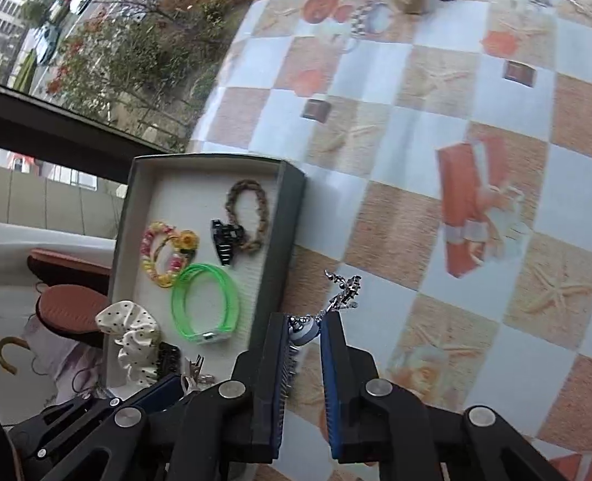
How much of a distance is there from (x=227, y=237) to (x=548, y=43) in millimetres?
327

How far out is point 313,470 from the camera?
24.0 centimetres

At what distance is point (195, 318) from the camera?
1.033 feet

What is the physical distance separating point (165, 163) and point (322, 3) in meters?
0.245

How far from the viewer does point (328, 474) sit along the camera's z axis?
0.233 m

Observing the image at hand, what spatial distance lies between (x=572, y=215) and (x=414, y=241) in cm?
12.0

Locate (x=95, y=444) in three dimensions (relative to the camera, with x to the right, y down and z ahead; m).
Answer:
(-0.044, 0.045, 0.055)

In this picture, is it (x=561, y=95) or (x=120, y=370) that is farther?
(x=120, y=370)

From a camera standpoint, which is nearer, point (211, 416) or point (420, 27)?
point (211, 416)

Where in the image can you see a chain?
(345,294)

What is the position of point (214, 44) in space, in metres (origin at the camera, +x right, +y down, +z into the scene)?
(-0.617, -1.470, 2.199)

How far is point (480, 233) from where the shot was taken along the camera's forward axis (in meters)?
0.206

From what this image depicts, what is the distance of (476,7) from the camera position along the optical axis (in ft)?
0.713

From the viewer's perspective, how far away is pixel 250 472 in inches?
10.59

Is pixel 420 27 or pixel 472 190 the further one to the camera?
pixel 420 27

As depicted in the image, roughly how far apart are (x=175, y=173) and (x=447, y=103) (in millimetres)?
286

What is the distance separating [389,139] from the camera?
248 mm

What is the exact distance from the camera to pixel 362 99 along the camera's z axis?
26.3 centimetres
